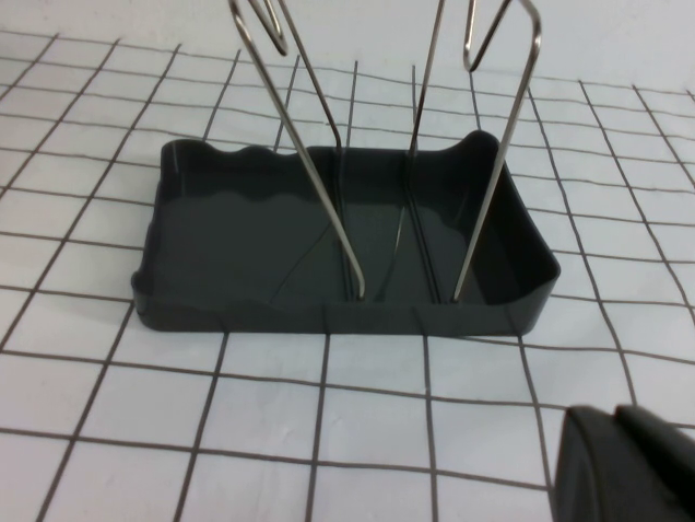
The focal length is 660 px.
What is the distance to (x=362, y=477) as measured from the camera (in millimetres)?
280

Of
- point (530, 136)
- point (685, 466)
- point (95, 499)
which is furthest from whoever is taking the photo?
point (530, 136)

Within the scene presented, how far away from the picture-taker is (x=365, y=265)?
0.378 metres

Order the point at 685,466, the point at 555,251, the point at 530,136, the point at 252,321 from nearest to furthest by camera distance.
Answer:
the point at 685,466, the point at 252,321, the point at 555,251, the point at 530,136

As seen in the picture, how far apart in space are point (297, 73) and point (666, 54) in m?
0.304

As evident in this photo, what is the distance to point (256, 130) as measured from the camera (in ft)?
1.549

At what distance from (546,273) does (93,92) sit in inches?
13.49

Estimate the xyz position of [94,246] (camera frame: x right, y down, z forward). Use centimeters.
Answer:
(-13.9, -0.8, 36.5)

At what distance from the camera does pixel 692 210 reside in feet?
1.503

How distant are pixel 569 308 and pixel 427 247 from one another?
87mm

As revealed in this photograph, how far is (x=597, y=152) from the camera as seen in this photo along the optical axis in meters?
0.500

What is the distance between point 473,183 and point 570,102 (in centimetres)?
18.3

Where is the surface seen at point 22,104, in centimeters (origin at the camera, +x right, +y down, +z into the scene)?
(-22.4, -10.7, 46.2)

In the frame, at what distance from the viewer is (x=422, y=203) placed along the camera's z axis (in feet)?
1.400

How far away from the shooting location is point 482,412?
1.023 feet

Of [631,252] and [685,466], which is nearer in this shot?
[685,466]

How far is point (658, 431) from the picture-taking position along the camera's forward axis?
0.336 ft

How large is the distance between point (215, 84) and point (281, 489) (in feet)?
1.120

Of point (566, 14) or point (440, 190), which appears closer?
point (440, 190)

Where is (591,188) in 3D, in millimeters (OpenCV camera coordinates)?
(169, -50, 463)

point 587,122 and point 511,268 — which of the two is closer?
point 511,268

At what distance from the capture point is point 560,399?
0.323 metres

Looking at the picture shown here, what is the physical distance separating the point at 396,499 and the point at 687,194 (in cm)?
32.9
